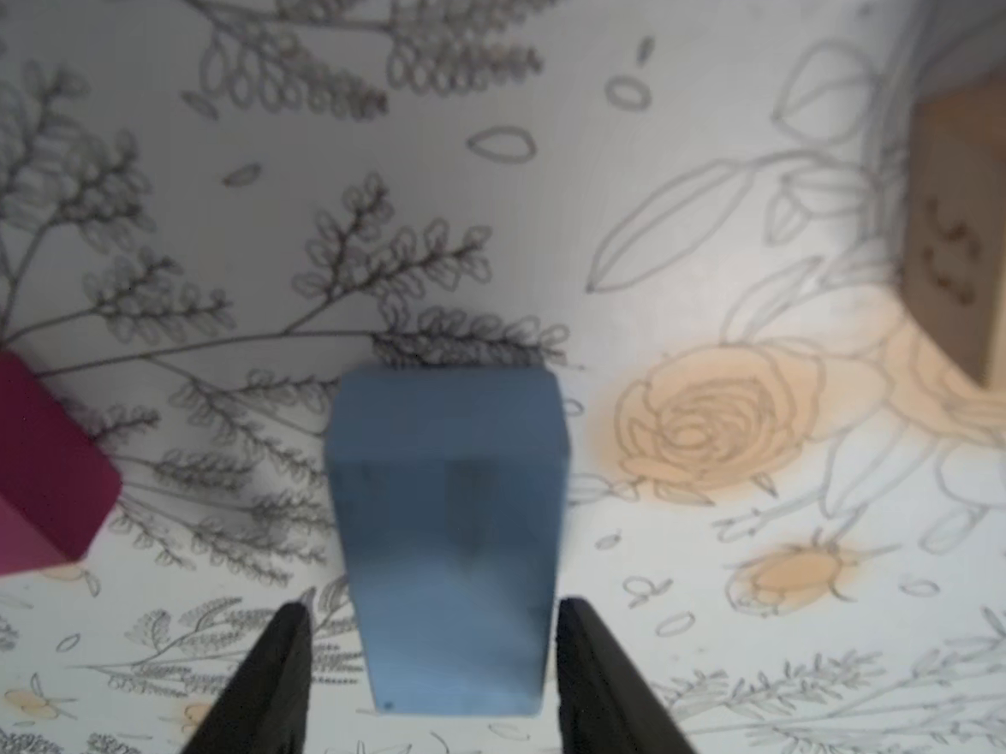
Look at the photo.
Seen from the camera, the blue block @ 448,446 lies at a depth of 6.8 centimeters.
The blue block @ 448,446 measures 2.8 centimeters across.
